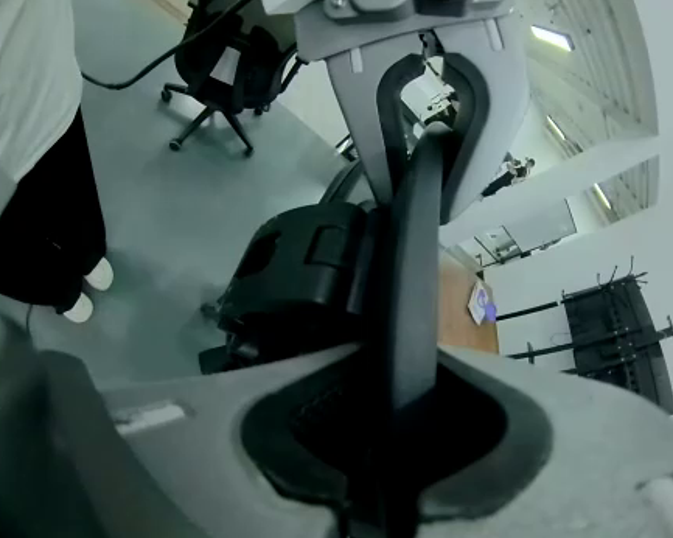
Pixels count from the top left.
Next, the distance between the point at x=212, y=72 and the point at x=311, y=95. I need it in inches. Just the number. 62.2
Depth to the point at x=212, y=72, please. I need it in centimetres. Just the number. 68.0
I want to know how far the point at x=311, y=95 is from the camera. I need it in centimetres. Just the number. 192.8
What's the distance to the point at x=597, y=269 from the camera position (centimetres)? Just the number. 135.6
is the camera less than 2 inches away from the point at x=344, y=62 no
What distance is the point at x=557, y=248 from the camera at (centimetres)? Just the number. 182.3
